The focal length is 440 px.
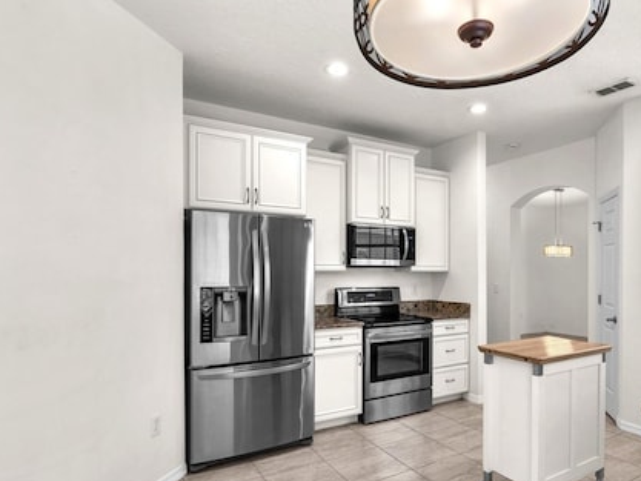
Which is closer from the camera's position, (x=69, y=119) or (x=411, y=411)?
(x=69, y=119)

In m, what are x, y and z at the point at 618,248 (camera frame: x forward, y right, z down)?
(3.42, 2.54, 0.06)

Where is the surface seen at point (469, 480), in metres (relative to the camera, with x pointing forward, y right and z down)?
(2.61, 0.95, 1.53)

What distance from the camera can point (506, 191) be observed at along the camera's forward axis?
5497 millimetres

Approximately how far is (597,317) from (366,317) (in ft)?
7.83

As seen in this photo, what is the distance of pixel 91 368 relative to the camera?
234 centimetres

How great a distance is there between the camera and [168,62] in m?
2.96

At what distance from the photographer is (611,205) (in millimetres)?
3675

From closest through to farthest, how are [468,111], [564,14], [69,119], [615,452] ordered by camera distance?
[564,14] < [69,119] < [615,452] < [468,111]

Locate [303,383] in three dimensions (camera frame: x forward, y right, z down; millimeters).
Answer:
(3356, -111, 1092)

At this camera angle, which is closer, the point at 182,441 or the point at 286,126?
the point at 182,441

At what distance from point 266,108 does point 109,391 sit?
258 centimetres

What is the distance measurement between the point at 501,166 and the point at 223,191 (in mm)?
3872

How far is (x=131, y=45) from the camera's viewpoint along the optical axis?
2680 mm

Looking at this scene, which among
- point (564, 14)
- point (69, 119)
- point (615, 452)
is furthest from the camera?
point (615, 452)

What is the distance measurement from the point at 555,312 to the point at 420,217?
6.15 meters

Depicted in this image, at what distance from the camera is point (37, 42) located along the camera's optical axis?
2197 mm

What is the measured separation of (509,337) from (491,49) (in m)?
5.18

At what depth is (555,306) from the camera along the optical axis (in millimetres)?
8793

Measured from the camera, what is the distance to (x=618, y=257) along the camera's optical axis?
341cm

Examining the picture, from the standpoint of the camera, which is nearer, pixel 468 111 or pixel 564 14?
pixel 564 14

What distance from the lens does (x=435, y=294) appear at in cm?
477

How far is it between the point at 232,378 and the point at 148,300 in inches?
31.6
